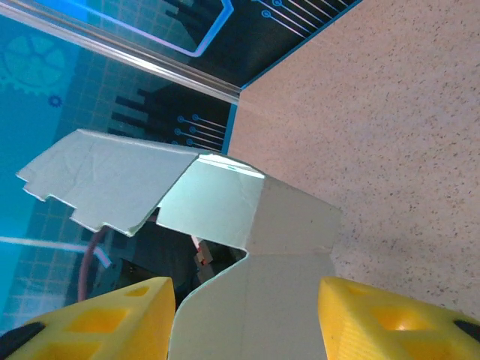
Question: Where do I need to move, side to side and up and down, to be pointing at the paper box @ (x=256, y=311)?
Answer: Right 0.6 cm, down 4.6 cm.

